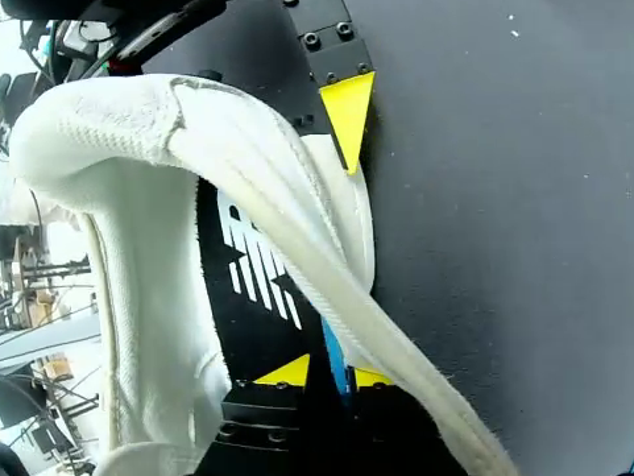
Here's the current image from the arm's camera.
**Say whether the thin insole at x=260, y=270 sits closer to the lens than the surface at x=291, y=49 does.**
yes

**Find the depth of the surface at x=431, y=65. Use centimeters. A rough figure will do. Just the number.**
11

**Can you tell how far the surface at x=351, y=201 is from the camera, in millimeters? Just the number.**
103

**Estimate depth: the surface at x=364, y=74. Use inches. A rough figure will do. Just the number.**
3

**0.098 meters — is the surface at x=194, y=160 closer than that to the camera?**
yes

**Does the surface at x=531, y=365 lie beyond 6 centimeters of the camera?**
yes

